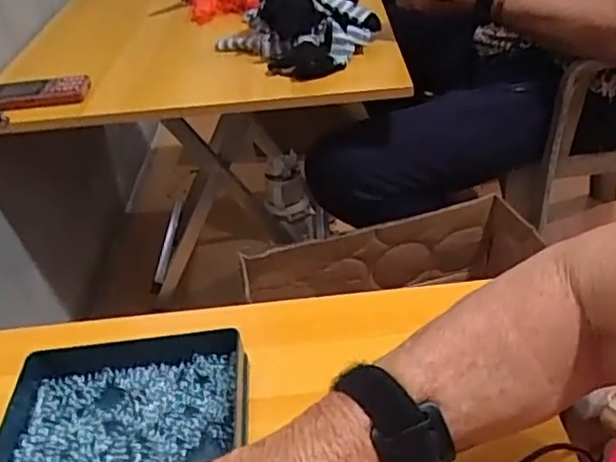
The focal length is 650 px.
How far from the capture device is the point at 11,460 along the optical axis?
40.4 centimetres

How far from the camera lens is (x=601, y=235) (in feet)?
4.568

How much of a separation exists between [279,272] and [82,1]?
2.049 ft

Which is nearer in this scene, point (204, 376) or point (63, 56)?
point (204, 376)

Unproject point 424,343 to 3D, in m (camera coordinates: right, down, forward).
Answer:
(0.057, 0.055, 0.317)

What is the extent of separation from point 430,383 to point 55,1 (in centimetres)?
123.2

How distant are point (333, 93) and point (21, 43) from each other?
0.614 meters

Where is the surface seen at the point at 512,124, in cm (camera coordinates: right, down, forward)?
(29.8, -15.5, 93.5)

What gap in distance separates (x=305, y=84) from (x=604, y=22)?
389 mm

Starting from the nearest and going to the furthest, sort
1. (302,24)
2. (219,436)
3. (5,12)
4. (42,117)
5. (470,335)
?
(470,335)
(219,436)
(42,117)
(302,24)
(5,12)

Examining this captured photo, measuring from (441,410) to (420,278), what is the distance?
0.764m

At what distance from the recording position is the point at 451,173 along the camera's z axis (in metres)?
0.970

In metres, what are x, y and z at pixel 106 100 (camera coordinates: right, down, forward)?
(-0.364, -0.237, 1.182)

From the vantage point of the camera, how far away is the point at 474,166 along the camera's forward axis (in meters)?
0.977

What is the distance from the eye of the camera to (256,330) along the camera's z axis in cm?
47.9

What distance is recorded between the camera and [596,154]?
39.07 inches

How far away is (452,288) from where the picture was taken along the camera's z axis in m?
0.504

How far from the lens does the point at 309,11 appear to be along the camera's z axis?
93.3 centimetres

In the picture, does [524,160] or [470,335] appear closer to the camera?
[470,335]

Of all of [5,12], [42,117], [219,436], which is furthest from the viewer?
[5,12]

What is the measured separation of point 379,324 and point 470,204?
0.544 meters

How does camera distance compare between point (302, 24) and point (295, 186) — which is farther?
point (295, 186)

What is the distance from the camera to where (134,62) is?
1.160m
